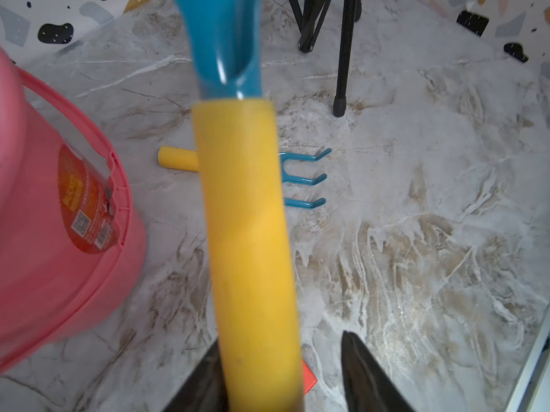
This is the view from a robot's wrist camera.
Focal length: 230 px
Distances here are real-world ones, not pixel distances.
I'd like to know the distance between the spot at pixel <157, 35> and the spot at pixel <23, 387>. 439 mm
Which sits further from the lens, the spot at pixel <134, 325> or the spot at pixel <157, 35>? the spot at pixel <157, 35>
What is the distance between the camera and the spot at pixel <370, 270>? 264 mm
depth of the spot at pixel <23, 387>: 226 mm
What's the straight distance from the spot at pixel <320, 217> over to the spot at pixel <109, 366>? 262 mm
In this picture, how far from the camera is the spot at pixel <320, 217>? 285 mm
